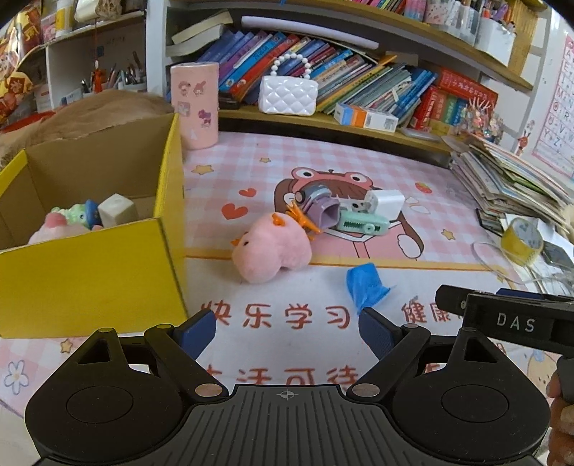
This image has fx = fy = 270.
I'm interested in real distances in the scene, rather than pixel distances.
Question: Work out how far the spot at pixel column 400, row 47 is from the spot at pixel column 332, row 72. Tell me briefly.
Answer: Looks like 227 mm.

Question: Is it the case that the spot at pixel column 168, row 86 is closer to the camera than the spot at pixel column 225, row 353? True or false?
Answer: False.

Question: Estimate how far from the lens the spot at pixel column 332, row 72 is. Tell me briefly.
Answer: Maybe 506 mm.

